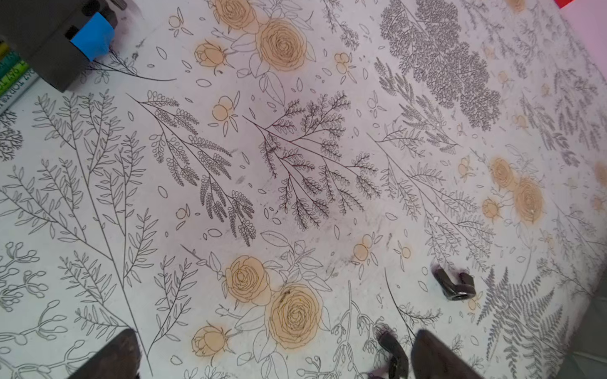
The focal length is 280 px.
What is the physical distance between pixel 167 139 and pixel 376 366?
0.684ft

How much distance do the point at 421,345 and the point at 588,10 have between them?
518mm

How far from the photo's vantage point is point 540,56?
1.141 ft

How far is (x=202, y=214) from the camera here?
17.3 centimetres

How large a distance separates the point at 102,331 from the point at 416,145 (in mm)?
259

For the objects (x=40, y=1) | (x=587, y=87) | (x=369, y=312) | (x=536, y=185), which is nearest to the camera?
(x=40, y=1)

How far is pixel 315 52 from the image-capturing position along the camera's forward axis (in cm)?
22.3

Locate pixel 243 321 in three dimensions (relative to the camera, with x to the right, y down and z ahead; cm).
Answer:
(-3.9, 7.8, 17.6)

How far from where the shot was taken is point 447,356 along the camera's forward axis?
0.269 feet

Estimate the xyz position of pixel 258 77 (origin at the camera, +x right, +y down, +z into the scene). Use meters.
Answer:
(-0.034, -0.076, 0.200)

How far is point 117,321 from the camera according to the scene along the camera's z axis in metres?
0.15

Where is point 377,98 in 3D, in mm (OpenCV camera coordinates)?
(61, -72, 243)

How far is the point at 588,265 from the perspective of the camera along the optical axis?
0.33 meters

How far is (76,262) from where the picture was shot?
143 millimetres

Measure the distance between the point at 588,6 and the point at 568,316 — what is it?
14.30 inches

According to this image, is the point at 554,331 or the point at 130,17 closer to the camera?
the point at 130,17

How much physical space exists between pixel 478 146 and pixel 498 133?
0.107 feet

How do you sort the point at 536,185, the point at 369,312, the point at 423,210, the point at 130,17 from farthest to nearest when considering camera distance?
the point at 536,185
the point at 423,210
the point at 369,312
the point at 130,17

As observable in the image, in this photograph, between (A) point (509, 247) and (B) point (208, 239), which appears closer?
(B) point (208, 239)

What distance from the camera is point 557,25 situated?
0.37 metres

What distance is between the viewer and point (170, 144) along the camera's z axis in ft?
0.56

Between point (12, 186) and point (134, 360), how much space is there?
0.12m

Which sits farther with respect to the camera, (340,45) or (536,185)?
(536,185)
